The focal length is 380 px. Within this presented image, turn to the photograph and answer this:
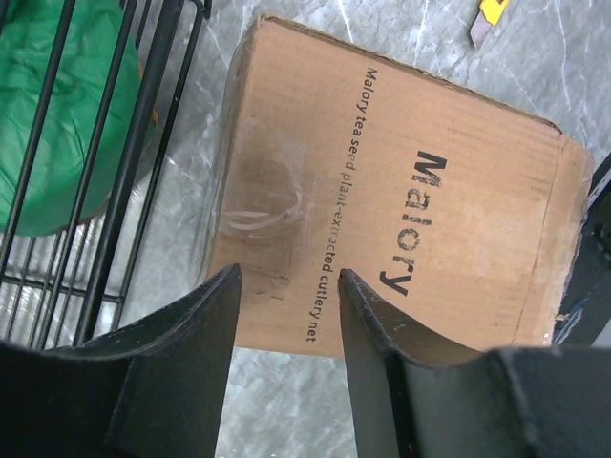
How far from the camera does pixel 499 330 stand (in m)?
0.25

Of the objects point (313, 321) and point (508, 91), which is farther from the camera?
point (508, 91)

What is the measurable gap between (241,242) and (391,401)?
0.447 ft

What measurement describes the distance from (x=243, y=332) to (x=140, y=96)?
0.12 meters

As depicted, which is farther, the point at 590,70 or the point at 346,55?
the point at 590,70

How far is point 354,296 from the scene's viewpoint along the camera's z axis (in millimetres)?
111

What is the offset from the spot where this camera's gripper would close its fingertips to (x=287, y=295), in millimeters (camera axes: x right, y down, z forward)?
(-3, 16, 49)

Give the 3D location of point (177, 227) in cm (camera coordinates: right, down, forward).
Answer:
(-9.3, -0.3, 27.4)

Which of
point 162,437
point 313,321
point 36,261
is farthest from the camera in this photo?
point 36,261

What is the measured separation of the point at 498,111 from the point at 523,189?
0.177 feet

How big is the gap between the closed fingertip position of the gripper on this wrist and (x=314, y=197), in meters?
0.06

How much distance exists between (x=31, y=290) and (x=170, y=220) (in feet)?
0.32

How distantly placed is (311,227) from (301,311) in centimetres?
4.6

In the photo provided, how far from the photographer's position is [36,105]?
130 millimetres

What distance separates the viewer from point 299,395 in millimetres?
321

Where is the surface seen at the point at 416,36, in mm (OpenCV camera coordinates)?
(97, -168, 319)

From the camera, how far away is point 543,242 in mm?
254

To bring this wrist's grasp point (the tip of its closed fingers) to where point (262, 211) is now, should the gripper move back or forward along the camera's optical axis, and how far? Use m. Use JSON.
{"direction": "forward", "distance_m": 0.040}

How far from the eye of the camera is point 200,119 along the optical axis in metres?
0.27

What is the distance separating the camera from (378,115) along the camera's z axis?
0.20 metres

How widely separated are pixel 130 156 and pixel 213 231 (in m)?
0.08

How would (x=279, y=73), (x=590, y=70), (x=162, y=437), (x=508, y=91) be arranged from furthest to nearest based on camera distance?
(x=590, y=70), (x=508, y=91), (x=279, y=73), (x=162, y=437)

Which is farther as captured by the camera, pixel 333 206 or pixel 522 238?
pixel 522 238

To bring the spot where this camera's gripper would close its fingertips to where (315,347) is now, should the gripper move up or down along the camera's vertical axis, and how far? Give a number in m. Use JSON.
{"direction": "down", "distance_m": 0.047}

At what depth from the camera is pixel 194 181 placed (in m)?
0.27

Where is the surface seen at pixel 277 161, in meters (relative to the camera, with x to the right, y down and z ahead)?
(-0.014, -0.035, 0.189)

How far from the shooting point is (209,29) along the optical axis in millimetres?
266
